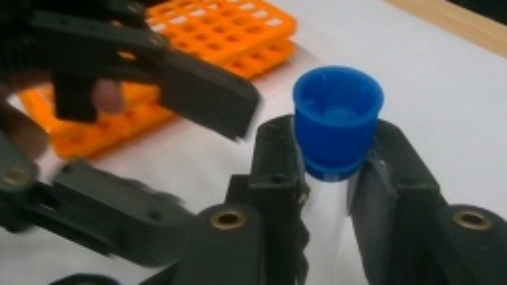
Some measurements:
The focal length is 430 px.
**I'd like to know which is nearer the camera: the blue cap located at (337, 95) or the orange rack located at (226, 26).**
The blue cap

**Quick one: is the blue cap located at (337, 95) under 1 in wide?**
Yes

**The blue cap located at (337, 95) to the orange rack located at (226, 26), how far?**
35.5 cm

